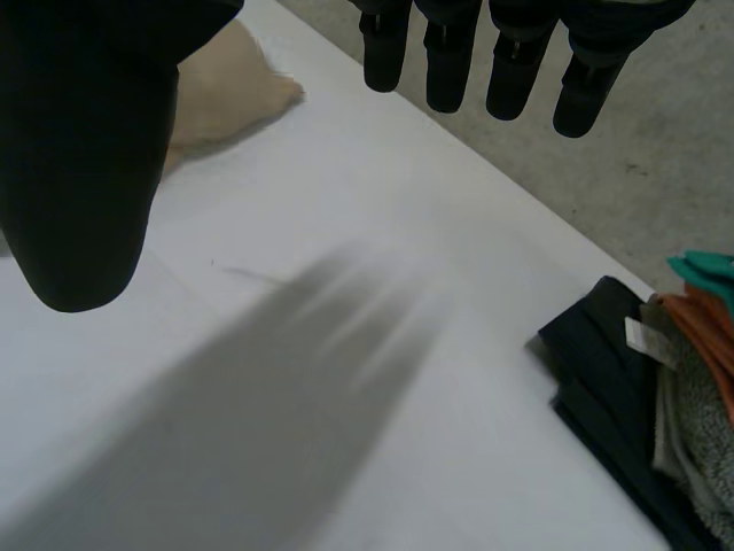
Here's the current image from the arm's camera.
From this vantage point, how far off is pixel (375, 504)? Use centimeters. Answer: 19 cm.
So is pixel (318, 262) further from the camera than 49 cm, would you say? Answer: No.
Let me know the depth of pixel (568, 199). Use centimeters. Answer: 64 cm.
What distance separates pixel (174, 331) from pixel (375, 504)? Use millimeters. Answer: 117 mm.
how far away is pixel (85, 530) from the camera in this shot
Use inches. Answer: 6 in.
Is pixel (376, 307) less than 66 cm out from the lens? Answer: Yes.
